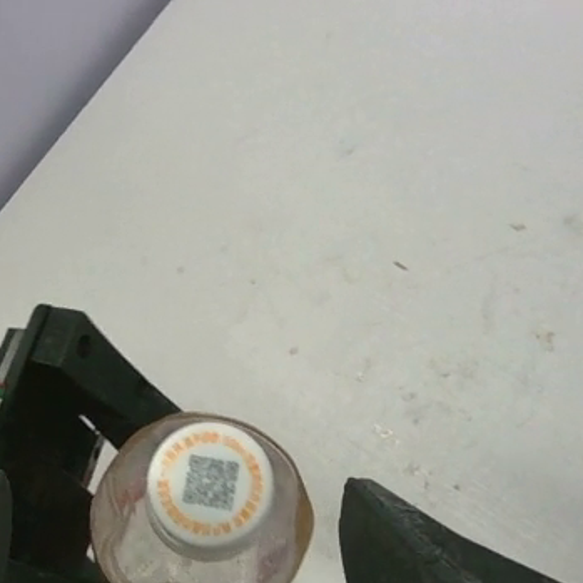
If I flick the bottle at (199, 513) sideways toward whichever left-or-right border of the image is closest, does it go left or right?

left

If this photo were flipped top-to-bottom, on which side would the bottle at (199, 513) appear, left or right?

left

